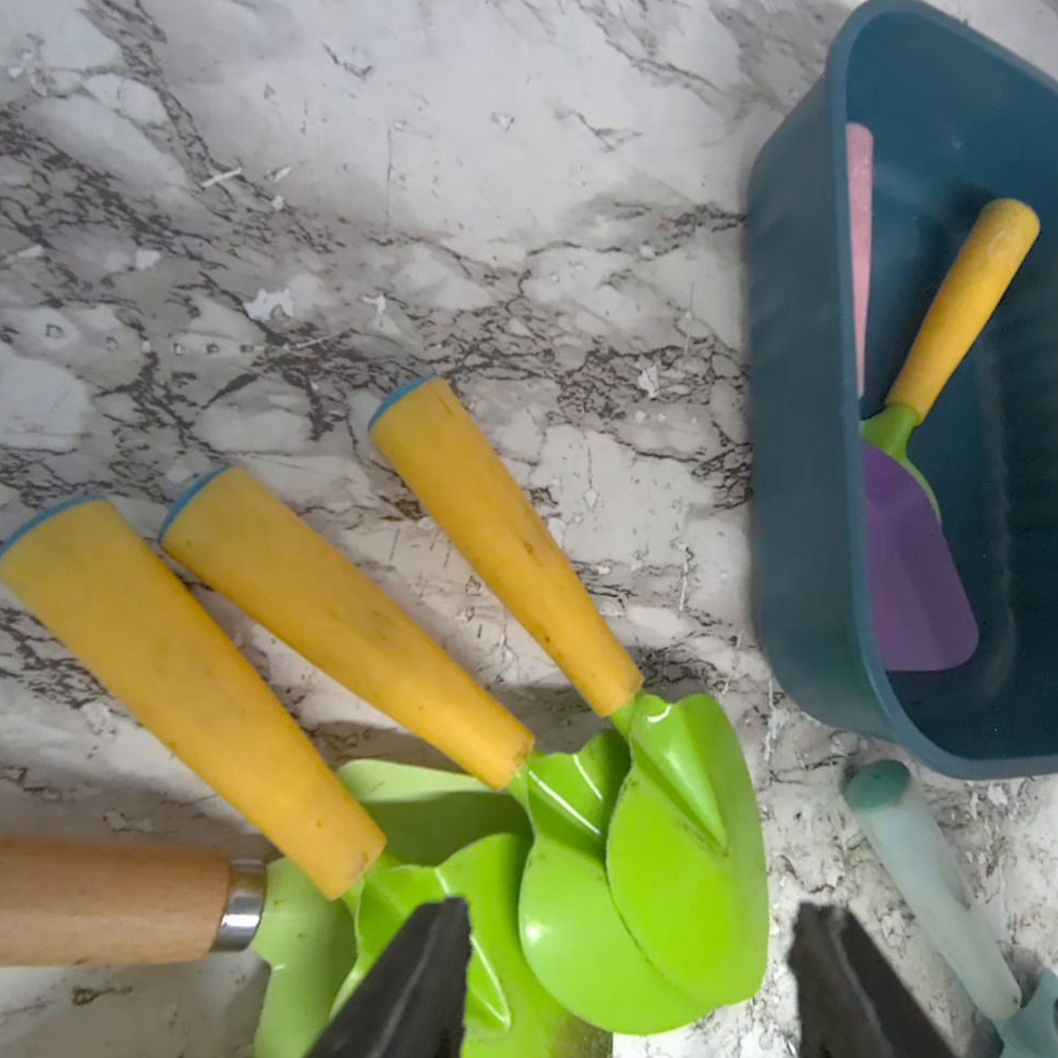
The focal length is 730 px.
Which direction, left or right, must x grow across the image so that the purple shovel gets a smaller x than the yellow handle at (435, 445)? Left
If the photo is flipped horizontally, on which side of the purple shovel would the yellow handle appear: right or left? Right
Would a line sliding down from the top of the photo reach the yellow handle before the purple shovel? Yes
